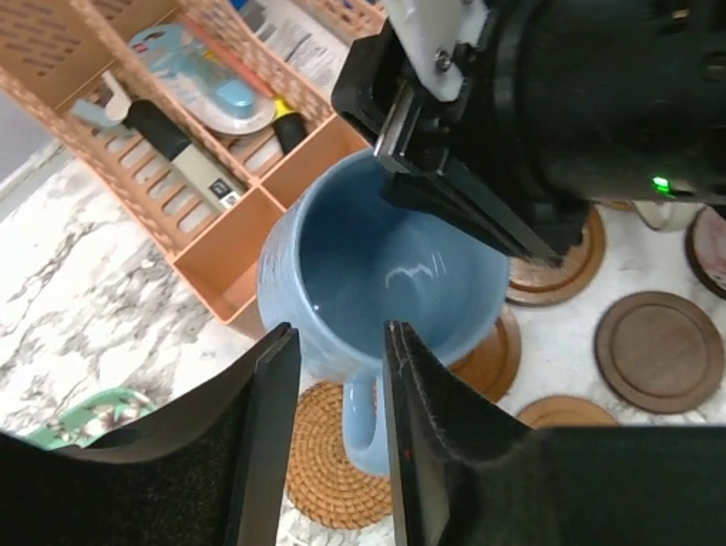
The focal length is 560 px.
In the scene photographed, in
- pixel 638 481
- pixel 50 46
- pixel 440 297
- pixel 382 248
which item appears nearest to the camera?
pixel 638 481

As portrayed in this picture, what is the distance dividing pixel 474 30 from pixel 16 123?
52.3 cm

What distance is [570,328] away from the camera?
423mm

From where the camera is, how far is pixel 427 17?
124 millimetres

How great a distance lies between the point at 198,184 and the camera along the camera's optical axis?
0.449 meters

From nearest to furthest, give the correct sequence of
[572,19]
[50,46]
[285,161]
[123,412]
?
[572,19] < [285,161] < [123,412] < [50,46]

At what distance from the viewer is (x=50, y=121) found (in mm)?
445

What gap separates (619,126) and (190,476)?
0.379ft

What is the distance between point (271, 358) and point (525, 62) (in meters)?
0.095

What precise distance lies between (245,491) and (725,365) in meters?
0.416

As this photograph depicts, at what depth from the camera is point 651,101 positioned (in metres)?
0.119

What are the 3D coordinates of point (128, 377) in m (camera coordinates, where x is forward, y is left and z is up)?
(0.461, 0.193, -0.086)

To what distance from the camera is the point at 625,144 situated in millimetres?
128

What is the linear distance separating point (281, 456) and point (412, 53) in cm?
9.5

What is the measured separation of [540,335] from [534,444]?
0.409 m

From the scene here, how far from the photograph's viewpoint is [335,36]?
0.504 m

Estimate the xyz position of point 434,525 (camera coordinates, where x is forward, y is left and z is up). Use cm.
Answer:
(6.0, -0.8, -2.7)

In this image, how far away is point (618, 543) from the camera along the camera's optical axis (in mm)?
30

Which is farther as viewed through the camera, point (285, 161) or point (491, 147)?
point (285, 161)

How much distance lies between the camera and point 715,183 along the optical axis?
122 mm

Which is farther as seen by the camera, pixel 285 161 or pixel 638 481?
pixel 285 161

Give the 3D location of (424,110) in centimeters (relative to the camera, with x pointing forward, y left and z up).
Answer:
(13.5, -1.5, 3.9)

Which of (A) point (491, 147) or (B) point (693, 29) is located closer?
(B) point (693, 29)
